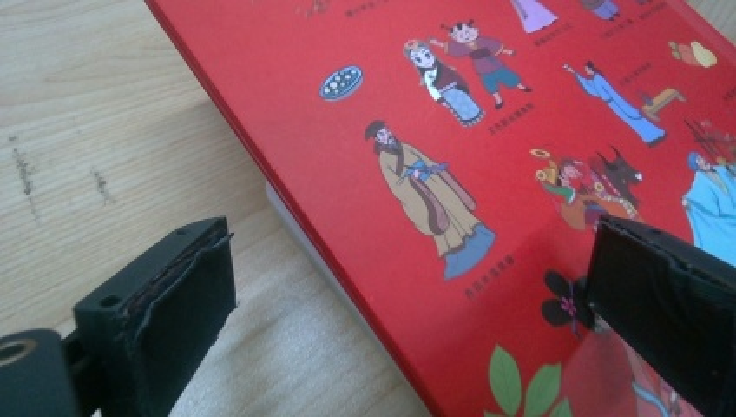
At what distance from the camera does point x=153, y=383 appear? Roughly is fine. 6cm.
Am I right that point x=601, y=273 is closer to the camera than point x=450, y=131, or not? Yes.
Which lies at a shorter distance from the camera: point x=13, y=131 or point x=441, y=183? Point x=441, y=183.
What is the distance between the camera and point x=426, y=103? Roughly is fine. 11cm.
